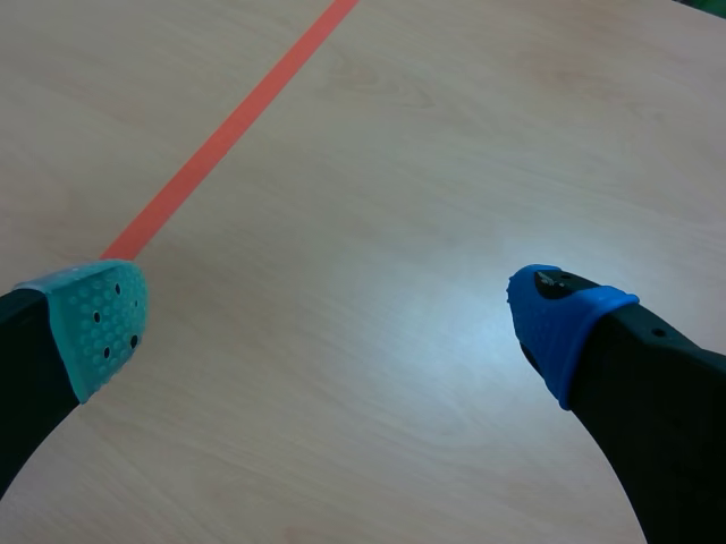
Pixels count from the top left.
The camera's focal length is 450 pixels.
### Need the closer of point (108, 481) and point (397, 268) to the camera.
point (108, 481)

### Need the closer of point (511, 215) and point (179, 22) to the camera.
point (511, 215)

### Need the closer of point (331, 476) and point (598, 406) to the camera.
point (598, 406)

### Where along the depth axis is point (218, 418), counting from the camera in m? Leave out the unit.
0.263

